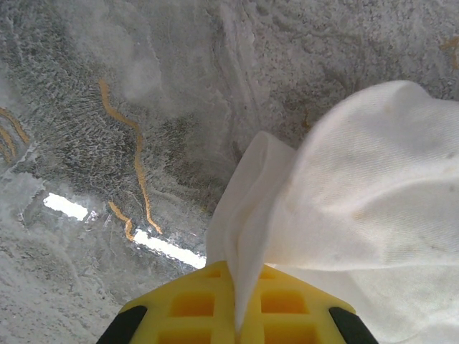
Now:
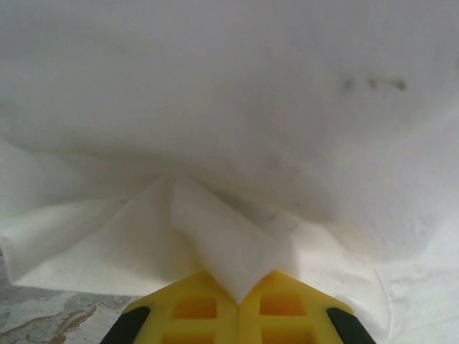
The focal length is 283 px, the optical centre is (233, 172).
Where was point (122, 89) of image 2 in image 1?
out of view
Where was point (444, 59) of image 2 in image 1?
out of view
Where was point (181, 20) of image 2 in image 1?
out of view
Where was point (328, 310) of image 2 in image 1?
on the gripper
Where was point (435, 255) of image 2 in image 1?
out of view
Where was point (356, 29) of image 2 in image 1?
out of view
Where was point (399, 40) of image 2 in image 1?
out of view
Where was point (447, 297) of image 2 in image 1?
out of view
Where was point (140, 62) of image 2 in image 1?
out of view
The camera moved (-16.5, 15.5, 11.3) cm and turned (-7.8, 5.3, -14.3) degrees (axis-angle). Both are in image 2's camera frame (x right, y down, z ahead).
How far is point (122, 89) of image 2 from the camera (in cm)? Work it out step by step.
In image 1: out of view, so can't triangulate
Depth by eye: about 6.9 cm
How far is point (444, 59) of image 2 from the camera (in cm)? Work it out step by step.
In image 1: out of view, so can't triangulate
Depth by eye: about 7.6 cm
